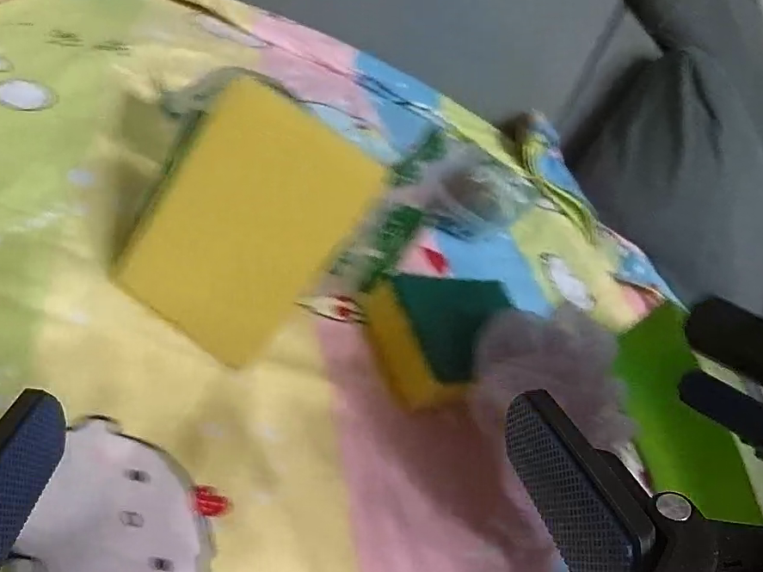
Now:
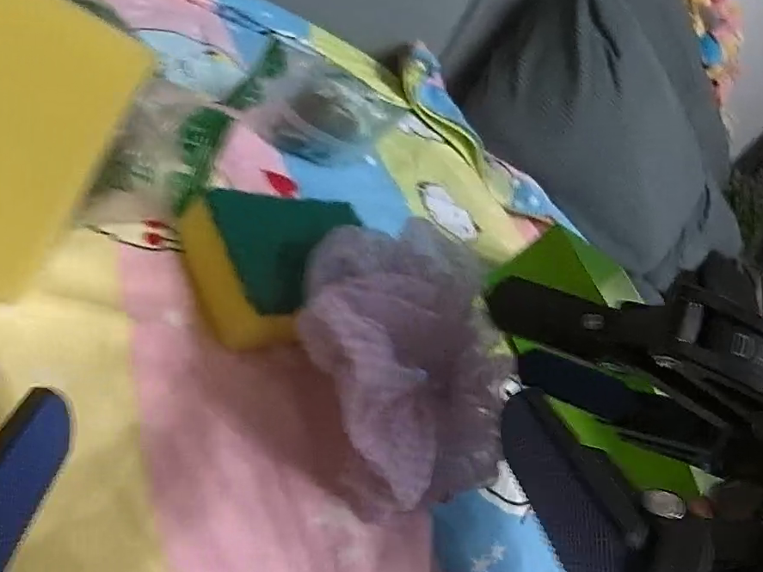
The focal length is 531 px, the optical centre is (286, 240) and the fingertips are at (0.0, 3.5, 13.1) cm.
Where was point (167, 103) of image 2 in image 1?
[373, 198]
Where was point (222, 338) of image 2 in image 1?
[404, 402]
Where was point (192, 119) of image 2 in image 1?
[393, 213]
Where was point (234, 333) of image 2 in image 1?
[415, 398]
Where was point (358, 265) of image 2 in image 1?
[517, 345]
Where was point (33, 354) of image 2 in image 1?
[259, 414]
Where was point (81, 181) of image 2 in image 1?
[313, 269]
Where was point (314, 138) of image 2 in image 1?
[462, 217]
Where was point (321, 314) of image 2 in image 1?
[487, 386]
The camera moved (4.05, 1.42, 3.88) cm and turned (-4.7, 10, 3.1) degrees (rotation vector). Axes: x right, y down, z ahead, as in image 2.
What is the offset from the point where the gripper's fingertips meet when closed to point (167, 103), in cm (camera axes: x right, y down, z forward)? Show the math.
In image 1: (373, 198)
Lens distortion: small
With the camera's turn undone = (373, 198) rotated by (4.7, -10, -3.1) degrees = (276, 152)
Parallax in x = 276 - 167 = 109 px
Pixels from centre = 276 - 286 = -10 px
Depth = (focal length * move right - pixels from centre * move ahead) / parallax = (531 * 4.05 - (-10) * 3.88) / 109 = (2150.55 - (-38.8)) / 109 = 2189.35 / 109 = 20.1 cm
Right of the camera ≈ -4.7 cm
Down from the camera ≈ -5.4 cm
From the fingertips = (right, down, depth) - fingertips = (-4.7, -5.4, 20.1) - (0.0, 3.5, 13.1) = (-4.7, -8.9, 7.0) cm
Would closing now pinch that exact spot? no
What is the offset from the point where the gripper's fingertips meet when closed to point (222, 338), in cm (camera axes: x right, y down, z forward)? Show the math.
In image 1: (404, 402)
Lens distortion: too large to triangulate
Estimated depth ≈ 20.5 cm
Right of the camera = (x - centre x) * depth / focal length = (222 - 286) * 20.5 / 531 = -2.5 cm
Down from the camera = (y - centre y) * depth / focal length = (338 - 240) * 20.5 / 531 = 3.8 cm
From the fingertips = (right, down, depth) - fingertips = (-2.5, 3.8, 20.5) - (0.0, 3.5, 13.1) = (-2.5, 0.3, 7.4) cm
Would closing now pinch that exact spot? no
